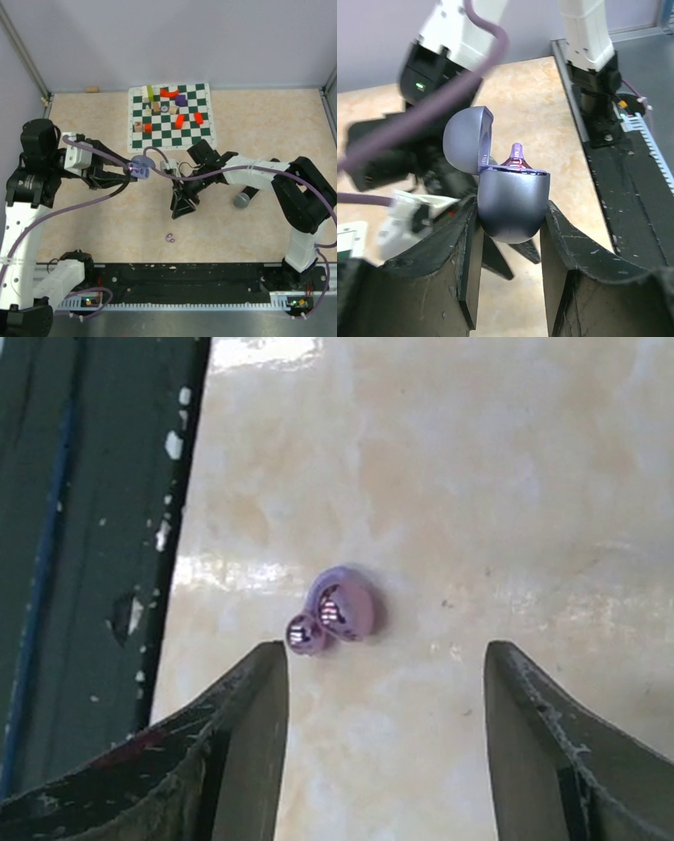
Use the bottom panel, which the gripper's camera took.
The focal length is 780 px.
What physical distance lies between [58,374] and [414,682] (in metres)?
0.20

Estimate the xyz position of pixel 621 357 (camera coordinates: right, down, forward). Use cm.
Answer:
(7.5, -6.1, 19.7)

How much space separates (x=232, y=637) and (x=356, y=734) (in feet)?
0.19

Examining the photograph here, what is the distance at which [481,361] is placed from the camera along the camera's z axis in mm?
221

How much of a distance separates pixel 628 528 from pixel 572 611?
0.03 meters

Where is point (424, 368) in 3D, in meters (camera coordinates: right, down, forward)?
(0.027, -0.067, 0.231)

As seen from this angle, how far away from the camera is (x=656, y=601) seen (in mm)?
186

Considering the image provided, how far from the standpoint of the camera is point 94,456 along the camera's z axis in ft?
1.02

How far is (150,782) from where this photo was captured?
0.09 m

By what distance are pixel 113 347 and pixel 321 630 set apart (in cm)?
15.4

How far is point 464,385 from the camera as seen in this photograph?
0.731 feet

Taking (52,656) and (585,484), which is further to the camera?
(52,656)

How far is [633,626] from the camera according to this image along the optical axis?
18.8cm

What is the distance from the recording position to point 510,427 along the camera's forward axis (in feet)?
0.70

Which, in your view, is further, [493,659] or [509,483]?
[509,483]

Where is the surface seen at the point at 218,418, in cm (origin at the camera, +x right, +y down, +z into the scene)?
(-4.1, -6.1, 27.7)

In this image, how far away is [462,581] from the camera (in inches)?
8.51

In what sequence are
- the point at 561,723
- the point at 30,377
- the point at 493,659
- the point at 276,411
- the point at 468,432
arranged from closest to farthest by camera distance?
the point at 561,723, the point at 493,659, the point at 468,432, the point at 276,411, the point at 30,377

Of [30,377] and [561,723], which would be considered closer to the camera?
[561,723]

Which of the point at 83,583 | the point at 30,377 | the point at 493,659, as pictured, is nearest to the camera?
the point at 493,659

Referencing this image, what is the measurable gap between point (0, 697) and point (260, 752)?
23.1 cm

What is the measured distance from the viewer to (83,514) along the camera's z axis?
309 millimetres

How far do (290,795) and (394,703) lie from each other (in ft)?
0.15
